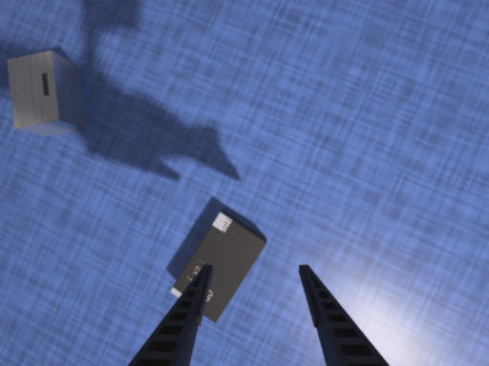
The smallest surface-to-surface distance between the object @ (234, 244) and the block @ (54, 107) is 17.4 centimetres.
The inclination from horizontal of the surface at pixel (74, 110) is 90°.
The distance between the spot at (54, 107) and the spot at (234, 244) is 21.3 centimetres.
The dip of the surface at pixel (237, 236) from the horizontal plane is 0°.
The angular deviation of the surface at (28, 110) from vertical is 90°.
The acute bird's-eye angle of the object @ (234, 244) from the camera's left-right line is 58°.
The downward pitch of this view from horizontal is 85°.
